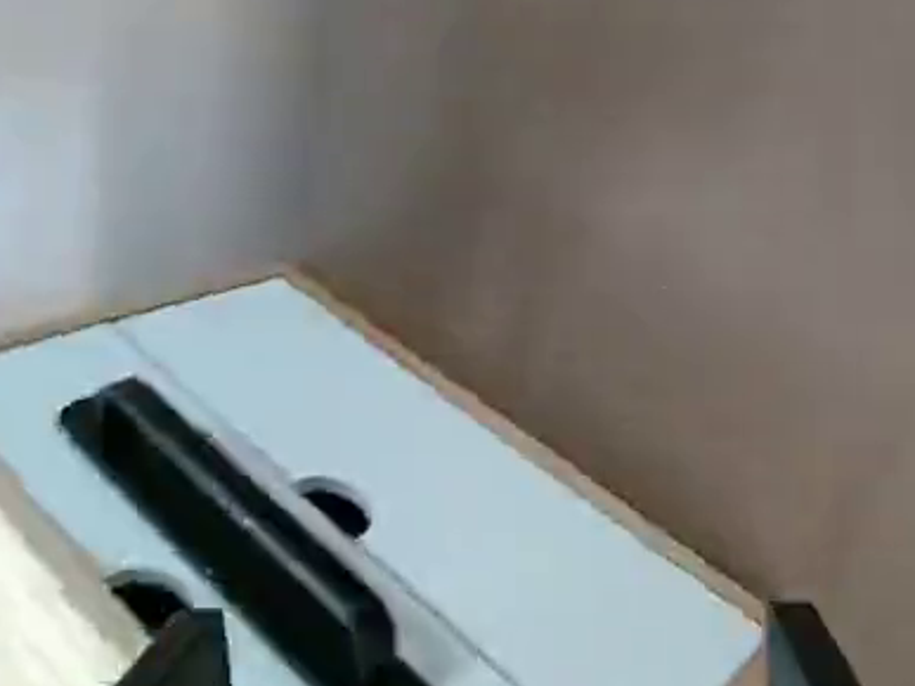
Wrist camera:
Q1. Would swinging the camera left bring the black bar handle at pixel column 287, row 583 closer to the middle of the image?
a) no
b) yes
A1. b

Q2. With a left-right mirroring error, which side of the gripper would the black bar handle show up on in the camera image, left or right?
a) right
b) left
A2. a

